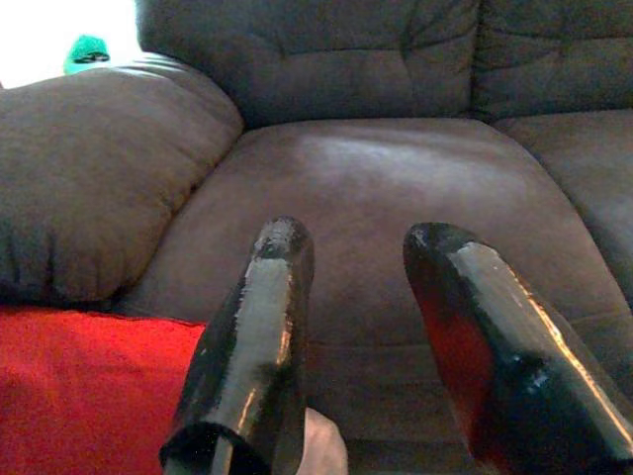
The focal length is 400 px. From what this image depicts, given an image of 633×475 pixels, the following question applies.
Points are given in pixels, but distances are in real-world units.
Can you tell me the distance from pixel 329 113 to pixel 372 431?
55.3 centimetres

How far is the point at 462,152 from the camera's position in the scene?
0.559m

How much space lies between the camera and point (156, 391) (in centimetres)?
27.6

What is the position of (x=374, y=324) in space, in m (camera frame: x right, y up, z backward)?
(0.055, -0.090, -0.378)

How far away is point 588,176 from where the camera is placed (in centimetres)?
52.0

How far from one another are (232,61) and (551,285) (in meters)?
0.631

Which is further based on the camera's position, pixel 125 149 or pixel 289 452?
pixel 125 149

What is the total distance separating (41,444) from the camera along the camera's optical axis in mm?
267

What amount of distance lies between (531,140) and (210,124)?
521 millimetres

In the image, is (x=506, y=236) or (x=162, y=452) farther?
(x=506, y=236)

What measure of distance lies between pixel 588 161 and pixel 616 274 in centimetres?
21.1

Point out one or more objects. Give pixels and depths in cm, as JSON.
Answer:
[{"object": "seat cushion", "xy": [386, 198], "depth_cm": 46.4}]

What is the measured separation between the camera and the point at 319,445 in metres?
0.373

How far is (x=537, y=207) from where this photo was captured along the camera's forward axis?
0.458 metres

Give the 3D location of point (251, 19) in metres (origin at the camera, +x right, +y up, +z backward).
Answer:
(-0.116, 0.379, -0.720)

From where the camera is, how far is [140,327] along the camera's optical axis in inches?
12.57

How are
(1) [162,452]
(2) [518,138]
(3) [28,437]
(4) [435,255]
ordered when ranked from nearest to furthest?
(1) [162,452] → (4) [435,255] → (3) [28,437] → (2) [518,138]

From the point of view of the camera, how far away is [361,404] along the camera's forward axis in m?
0.409
